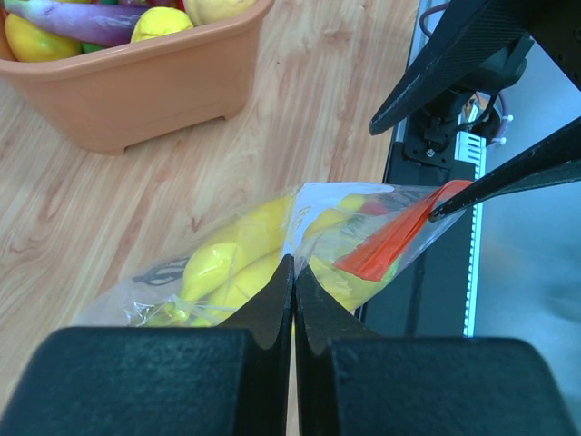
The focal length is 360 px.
1. Depth estimate for the spot at [231, 142], please. A rough figure will do.
0.45 m.
2. Now find how far the spot at [332, 34] is from the spot at [53, 276]. A rough figure will do.
0.49 m.
3. Q: distance between the spot at [231, 142] and the spot at [17, 322]? A rough figure will do.
0.30 m.
4. Say the depth of the spot at [120, 31]. A rough figure will do.
0.34 m.
5. What's the distance from my viewpoint to the spot at [53, 276]? A rough figure will do.
0.37 m.
6. Find the distance between the spot at [526, 352] and the spot at [120, 31]. A rough figure will do.
0.41 m.
7. How far into the scene is the spot at [526, 352], counting from the camera? A rough figure will do.
0.03 m.
